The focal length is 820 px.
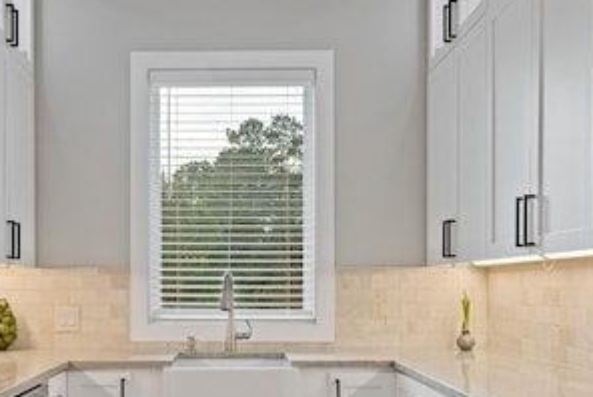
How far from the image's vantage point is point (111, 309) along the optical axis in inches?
153

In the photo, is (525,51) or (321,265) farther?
(321,265)

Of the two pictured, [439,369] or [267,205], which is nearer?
[439,369]

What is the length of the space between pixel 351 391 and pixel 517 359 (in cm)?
70

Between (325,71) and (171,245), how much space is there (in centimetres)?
113

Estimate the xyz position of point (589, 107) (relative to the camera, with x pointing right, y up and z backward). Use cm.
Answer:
(78, 24, -232)

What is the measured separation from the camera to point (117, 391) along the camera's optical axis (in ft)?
11.0

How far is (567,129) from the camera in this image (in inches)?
96.8

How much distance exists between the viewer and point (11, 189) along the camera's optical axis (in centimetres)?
352

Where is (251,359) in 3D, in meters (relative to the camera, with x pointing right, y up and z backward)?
(-0.21, -0.75, -3.74)

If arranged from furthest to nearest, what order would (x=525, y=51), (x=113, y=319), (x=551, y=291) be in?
(x=113, y=319)
(x=551, y=291)
(x=525, y=51)

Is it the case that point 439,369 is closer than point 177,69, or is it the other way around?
point 439,369

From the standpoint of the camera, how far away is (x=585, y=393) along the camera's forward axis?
236 centimetres

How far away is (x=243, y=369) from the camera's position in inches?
132

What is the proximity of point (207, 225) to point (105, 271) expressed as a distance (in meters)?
0.55

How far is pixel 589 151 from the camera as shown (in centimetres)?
231

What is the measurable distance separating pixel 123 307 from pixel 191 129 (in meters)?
0.94

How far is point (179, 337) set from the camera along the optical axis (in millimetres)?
3876

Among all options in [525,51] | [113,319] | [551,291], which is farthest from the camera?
[113,319]

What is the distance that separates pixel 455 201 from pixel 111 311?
1685mm

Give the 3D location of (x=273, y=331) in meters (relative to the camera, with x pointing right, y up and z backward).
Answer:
(-0.11, -0.64, -3.93)

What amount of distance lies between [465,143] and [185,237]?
1.42 metres

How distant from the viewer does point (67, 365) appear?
3306 mm
